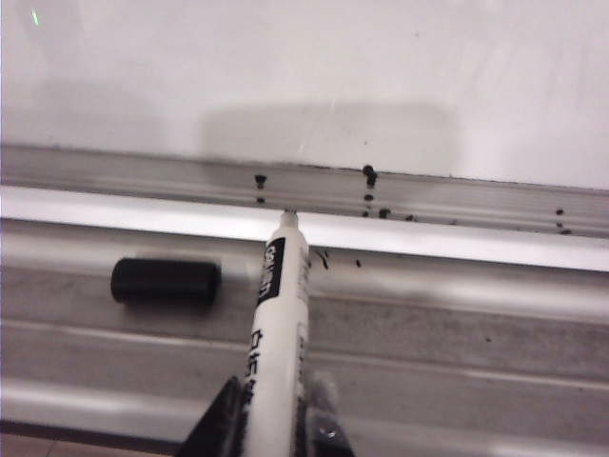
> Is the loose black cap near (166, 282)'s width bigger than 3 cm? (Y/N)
N.
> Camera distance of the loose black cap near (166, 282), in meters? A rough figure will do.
0.14 m.
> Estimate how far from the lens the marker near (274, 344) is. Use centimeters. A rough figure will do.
10 cm.
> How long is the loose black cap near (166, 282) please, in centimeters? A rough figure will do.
4 cm.
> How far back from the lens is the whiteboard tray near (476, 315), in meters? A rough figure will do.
0.14 m.
